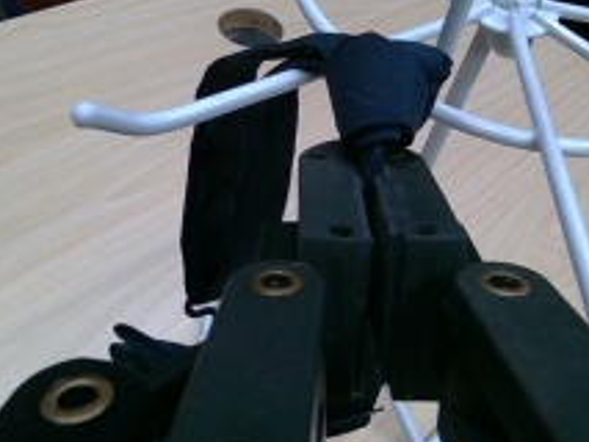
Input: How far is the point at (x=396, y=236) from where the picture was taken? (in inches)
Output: About 3.3 in.
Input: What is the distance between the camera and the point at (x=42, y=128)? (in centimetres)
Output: About 35.5 cm.
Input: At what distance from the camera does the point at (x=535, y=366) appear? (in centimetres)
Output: About 6.2 cm.
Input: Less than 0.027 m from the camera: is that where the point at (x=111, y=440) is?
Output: No.
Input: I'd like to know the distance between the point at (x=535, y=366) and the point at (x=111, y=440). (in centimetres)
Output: About 4.3 cm.
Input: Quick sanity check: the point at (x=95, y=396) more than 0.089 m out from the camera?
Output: No.
